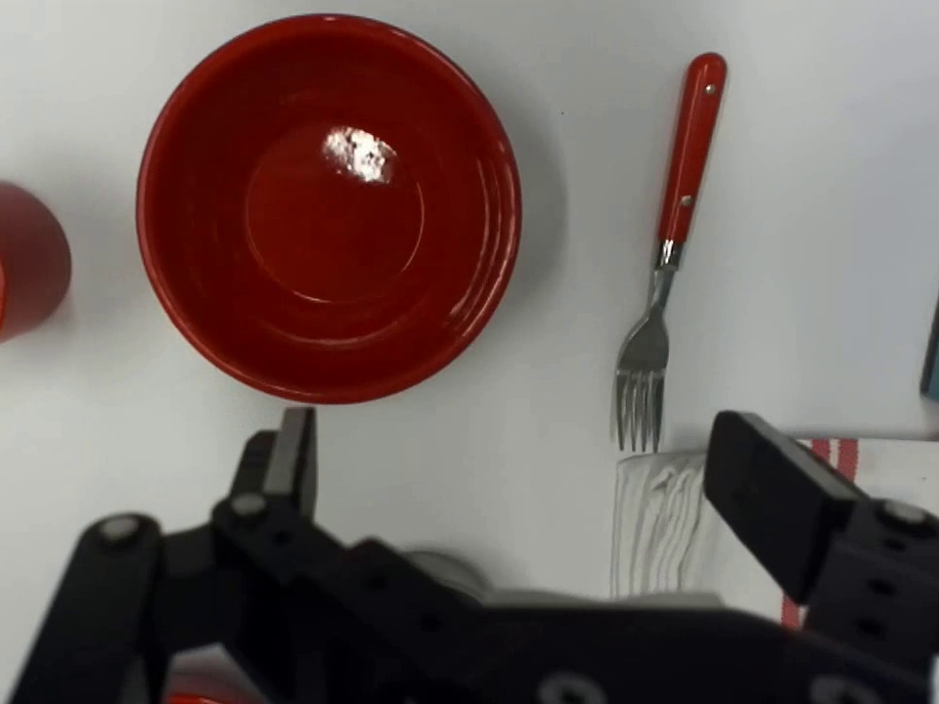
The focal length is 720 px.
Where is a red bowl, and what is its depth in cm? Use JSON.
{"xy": [334, 234], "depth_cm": 35.3}
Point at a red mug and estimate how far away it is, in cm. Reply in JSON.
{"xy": [26, 249], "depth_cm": 31.8}
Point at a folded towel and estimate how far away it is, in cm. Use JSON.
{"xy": [661, 509], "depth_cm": 38.3}
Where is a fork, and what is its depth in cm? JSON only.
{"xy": [664, 260], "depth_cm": 35.4}
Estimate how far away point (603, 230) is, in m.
0.356
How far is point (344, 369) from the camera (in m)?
0.332
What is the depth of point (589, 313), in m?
0.367
